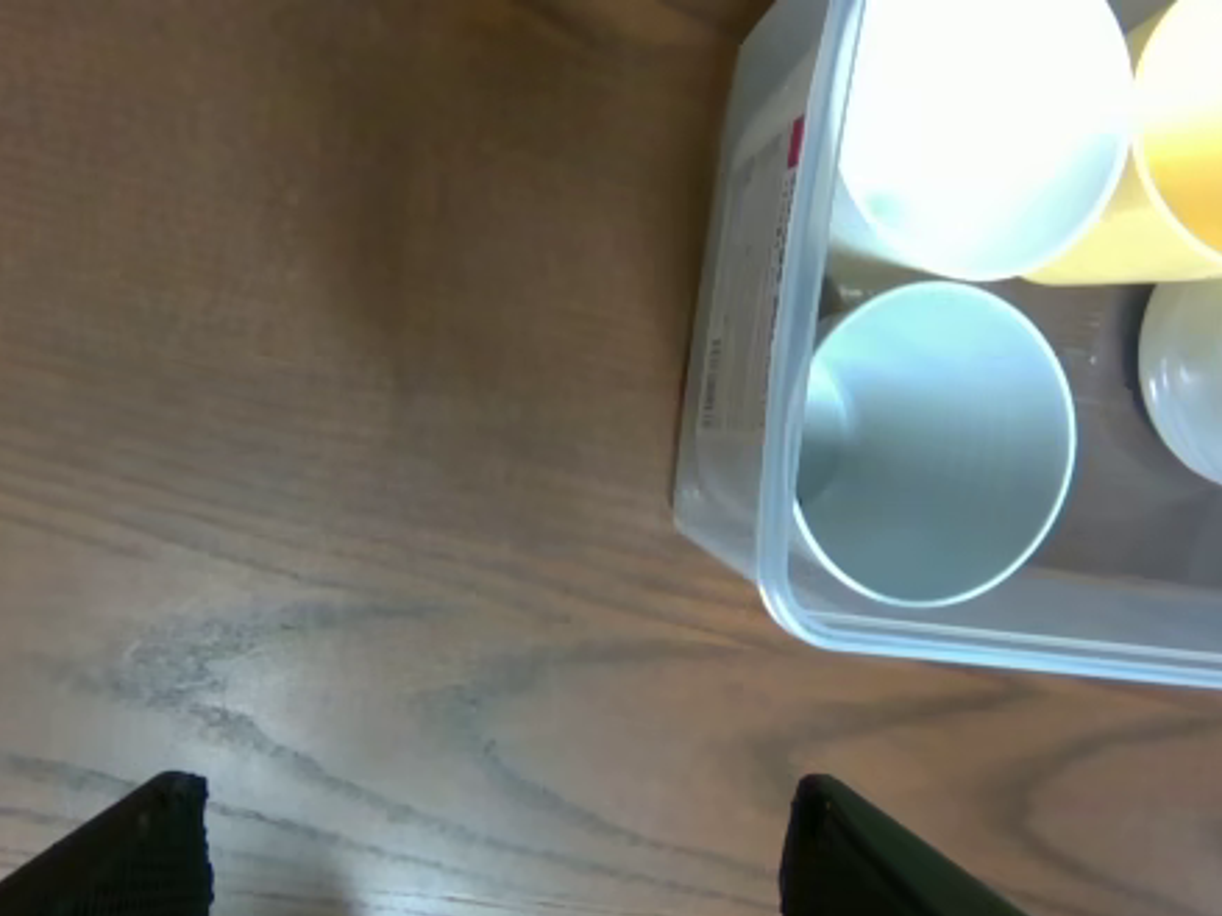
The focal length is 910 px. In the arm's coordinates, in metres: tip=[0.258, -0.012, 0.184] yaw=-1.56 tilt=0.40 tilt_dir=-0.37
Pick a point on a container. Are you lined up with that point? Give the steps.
Container: at (1184, 588)
Going straight down, the gripper lands at: (386, 554)
Gap right in the picture ≈ 0.290 m
Gap up in the picture ≈ -0.017 m
Picture right, in the arm's axes = (cos(yaw), sin(yaw)) = (cos(-1.56), sin(-1.56)) = (0.011, -1.000)
Picture up, in the arm's axes = (-sin(yaw), cos(yaw)) = (1.000, 0.011)
Move = gap right × picture right + gap up × picture up = 0.290 × (0.011, -1.000) + (-0.017) × (1.000, 0.011) = (-0.014, -0.290) m
New position = tip + move = (0.258, -0.012) + (-0.014, -0.290) = (0.244, -0.302) m
Distance to move = √((-0.014)² + (-0.290)²) = 0.290 m
Lined up (within 0.02 m)? 0.290 ≥ 0.02, so no
